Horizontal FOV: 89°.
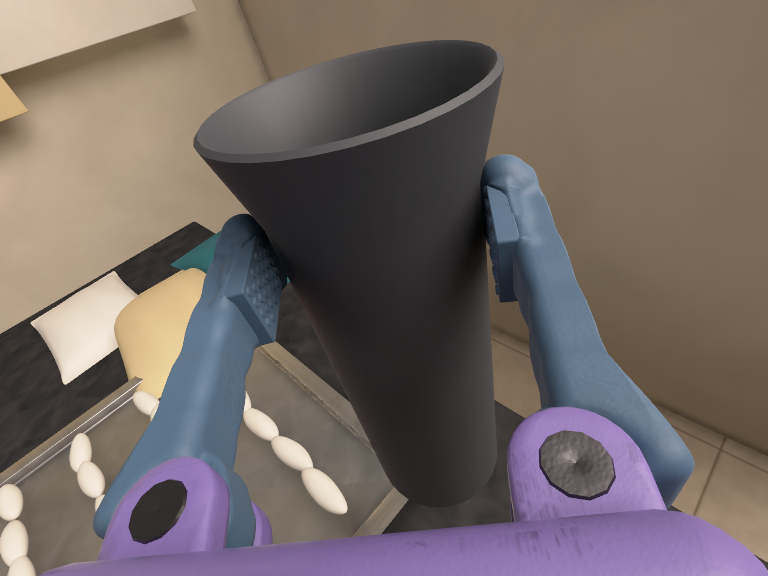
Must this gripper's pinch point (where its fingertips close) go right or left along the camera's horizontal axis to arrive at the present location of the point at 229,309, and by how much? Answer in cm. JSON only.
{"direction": "left", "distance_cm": 3.8}

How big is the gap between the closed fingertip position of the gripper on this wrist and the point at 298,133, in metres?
0.050

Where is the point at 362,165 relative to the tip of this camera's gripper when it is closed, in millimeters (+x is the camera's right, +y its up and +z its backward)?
(-1, 5, 50)

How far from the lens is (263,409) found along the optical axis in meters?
0.712

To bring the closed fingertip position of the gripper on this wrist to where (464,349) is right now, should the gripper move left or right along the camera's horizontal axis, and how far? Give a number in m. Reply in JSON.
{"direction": "right", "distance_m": 0.033}

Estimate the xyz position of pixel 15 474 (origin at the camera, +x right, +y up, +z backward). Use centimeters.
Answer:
(-67.3, -34.1, -71.3)

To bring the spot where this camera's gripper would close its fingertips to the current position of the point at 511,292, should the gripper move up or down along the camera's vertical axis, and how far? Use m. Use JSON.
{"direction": "down", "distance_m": 0.023}

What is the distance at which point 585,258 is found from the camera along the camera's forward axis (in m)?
1.136

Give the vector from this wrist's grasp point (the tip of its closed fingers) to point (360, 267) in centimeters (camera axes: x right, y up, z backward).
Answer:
(-0.3, -1.6, 2.5)

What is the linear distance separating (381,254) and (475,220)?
3.4 cm

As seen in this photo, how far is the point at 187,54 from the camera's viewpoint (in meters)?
1.484

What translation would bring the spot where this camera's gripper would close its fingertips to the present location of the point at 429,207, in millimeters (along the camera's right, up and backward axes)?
(15, -1, 34)

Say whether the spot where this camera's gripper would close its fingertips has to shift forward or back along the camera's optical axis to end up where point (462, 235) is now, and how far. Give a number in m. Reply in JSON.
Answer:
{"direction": "back", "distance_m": 0.018}

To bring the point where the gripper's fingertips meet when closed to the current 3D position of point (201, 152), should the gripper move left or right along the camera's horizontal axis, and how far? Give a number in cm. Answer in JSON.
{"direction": "left", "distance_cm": 4.3}

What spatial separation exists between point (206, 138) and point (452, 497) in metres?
0.214

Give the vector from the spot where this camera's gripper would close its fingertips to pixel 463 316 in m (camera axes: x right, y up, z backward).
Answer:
(0.031, -0.031, -0.002)

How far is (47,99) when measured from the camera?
1261 millimetres

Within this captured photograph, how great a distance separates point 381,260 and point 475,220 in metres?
0.034

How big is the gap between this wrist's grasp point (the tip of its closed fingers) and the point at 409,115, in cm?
4.9

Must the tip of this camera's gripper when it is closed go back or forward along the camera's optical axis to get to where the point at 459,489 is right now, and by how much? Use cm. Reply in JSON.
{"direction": "forward", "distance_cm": 8.1}
